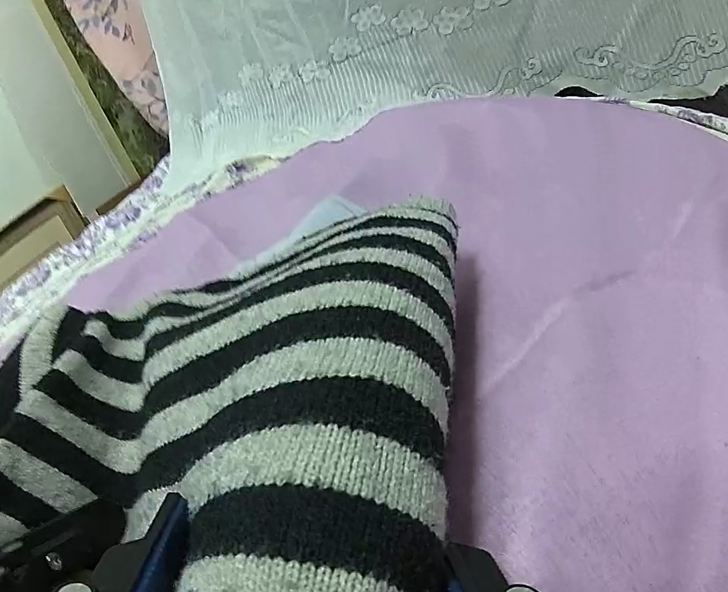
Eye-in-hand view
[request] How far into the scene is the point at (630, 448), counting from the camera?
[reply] 12.3 cm.
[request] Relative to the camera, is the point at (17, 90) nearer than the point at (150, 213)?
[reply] No.
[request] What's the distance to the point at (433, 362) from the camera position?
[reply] 12.0 cm.
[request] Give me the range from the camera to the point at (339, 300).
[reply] 13.5 cm.
